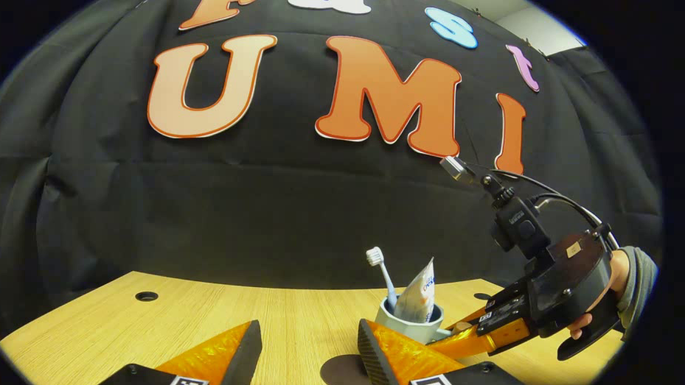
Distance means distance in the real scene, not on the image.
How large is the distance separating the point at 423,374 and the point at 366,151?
1.636 ft

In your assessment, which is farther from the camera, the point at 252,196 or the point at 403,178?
the point at 403,178

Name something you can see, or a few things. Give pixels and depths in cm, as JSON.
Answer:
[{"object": "coaster", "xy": [345, 373], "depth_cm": 25.3}, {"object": "cup", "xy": [408, 327], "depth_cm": 22.8}]

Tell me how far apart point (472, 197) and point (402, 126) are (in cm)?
31.9

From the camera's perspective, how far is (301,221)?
1.715 ft

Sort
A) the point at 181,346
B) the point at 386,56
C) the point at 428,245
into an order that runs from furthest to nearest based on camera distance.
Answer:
the point at 428,245 → the point at 386,56 → the point at 181,346

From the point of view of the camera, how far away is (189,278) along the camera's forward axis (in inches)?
18.76

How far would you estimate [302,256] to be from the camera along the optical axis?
54.2 cm

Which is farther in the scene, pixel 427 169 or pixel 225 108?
pixel 427 169

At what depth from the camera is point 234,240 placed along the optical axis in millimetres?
490

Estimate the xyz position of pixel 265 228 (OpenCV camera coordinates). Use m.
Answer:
(-0.172, 0.090, 0.505)

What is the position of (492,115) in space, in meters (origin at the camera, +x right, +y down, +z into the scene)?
(0.471, -0.290, 0.593)

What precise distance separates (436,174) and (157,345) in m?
0.73

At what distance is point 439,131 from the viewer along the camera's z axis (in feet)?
1.85

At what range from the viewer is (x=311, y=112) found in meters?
0.48

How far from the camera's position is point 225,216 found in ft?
1.56

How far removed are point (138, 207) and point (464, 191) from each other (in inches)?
33.97

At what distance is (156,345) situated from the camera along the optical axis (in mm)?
206
